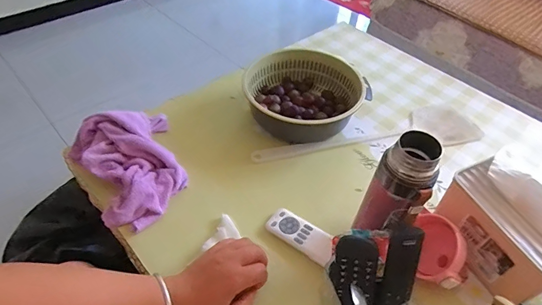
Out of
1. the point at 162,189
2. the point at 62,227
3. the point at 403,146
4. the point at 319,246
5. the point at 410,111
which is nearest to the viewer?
the point at 403,146

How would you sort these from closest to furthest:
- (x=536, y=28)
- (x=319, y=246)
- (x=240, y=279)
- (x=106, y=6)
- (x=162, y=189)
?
(x=240, y=279)
(x=319, y=246)
(x=162, y=189)
(x=536, y=28)
(x=106, y=6)

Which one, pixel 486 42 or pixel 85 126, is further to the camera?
pixel 486 42

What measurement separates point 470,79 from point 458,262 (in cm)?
93.7

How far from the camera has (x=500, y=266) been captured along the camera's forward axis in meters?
0.47

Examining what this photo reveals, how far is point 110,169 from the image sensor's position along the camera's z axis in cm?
56.7

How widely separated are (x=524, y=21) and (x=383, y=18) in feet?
1.47

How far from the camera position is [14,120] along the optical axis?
1297 millimetres

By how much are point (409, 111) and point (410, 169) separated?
0.40 m

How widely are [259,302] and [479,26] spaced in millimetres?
1128

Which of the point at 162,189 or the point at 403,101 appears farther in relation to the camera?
the point at 403,101

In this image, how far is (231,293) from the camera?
441mm

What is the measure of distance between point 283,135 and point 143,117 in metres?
0.25

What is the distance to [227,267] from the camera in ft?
1.46

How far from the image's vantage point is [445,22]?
1231 mm

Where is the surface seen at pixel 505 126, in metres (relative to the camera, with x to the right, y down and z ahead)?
(0.472, -0.053, 0.736)

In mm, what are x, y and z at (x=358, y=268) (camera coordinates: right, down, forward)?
(94, 125, 394)

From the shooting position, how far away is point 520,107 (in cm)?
113.3

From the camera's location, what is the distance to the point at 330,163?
65.7 cm

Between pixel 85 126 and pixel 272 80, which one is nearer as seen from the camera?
pixel 85 126

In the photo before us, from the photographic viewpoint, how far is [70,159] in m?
0.63

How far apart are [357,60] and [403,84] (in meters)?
0.13

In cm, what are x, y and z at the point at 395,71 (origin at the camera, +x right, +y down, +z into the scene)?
(29.1, -18.8, 85.4)
